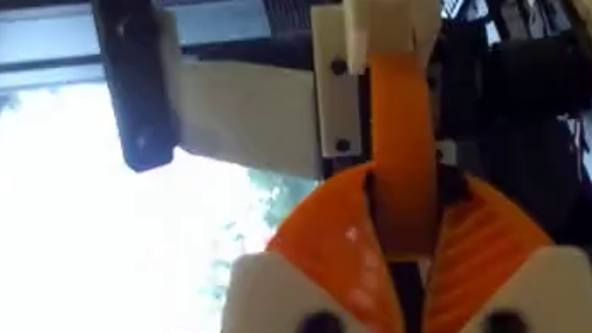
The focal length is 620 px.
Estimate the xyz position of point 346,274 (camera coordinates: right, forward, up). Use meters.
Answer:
(0.012, 0.146, -0.025)

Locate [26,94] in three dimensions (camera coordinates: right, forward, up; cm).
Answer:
(-146.4, 373.3, 40.2)

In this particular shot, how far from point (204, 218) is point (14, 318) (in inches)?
40.86

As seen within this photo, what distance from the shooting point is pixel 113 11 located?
34.5cm

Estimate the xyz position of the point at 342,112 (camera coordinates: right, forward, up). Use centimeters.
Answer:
(2.4, 31.1, 2.7)

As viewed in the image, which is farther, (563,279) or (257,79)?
(257,79)

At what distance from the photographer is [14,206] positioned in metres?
3.560

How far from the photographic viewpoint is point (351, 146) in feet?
1.027

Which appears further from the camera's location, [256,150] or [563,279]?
[256,150]

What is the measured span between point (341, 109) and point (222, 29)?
141.41 inches

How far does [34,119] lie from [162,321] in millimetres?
1346

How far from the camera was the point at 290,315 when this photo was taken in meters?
0.134

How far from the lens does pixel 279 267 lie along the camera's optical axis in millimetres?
148

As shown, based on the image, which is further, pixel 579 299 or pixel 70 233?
pixel 70 233

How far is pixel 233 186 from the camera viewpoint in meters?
3.858

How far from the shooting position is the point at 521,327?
0.409 ft

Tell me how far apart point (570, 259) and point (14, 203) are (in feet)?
12.314

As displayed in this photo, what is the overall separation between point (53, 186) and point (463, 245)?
3.711 m

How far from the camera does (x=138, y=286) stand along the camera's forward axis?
348.2 centimetres

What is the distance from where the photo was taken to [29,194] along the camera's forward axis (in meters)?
3.592

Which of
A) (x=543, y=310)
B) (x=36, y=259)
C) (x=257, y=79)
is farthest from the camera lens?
(x=36, y=259)

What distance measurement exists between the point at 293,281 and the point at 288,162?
7.96 inches

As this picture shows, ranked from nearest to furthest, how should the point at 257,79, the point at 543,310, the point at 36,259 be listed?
the point at 543,310
the point at 257,79
the point at 36,259
